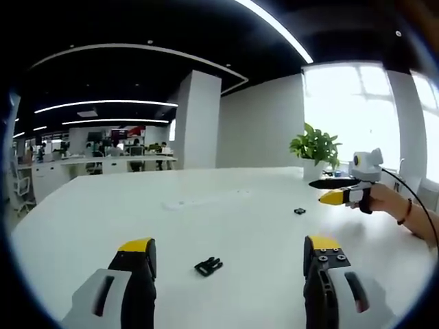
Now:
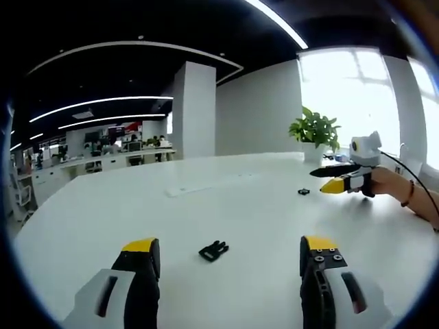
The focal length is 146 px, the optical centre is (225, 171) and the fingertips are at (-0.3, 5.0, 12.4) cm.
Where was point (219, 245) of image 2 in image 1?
[214, 261]
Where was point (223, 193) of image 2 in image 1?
[221, 209]
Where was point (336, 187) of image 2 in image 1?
[335, 198]
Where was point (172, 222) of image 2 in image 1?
[169, 235]
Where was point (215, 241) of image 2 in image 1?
[210, 257]
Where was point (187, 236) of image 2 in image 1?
[184, 251]
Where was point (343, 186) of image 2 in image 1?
[342, 198]
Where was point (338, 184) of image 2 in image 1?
[337, 196]
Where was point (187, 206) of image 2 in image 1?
[185, 220]
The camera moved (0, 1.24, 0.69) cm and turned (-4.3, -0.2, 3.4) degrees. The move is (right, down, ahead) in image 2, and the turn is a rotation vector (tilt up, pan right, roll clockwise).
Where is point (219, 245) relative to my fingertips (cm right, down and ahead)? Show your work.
Match in image 1: (214, 261)
Lens distortion: too large to triangulate
Depth: about 14.0 cm
Right of the camera: about -0.6 cm
Down from the camera: about 7.8 cm
From the fingertips = (right, down, depth) - fingertips = (-0.6, 7.8, 14.0) - (-0.3, 5.0, 12.4) = (-0.3, 2.8, 1.6) cm
Would the fingertips close on that exact spot? no
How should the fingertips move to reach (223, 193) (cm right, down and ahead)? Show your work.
Match in image 1: (221, 209)
Lens distortion: small
Without the rotation = (221, 209) rotated by (4.3, 0.2, -3.4) degrees = (223, 198)
Disparity in y = 198 - 193 = 5 px, too small to triangulate
Depth: about 30.2 cm
Right of the camera: about -0.3 cm
Down from the camera: about 4.7 cm
From the fingertips = (right, down, depth) - fingertips = (-0.3, 4.7, 30.2) - (-0.3, 5.0, 12.4) = (0.0, -0.3, 17.8) cm
Would the fingertips close on that exact spot? no
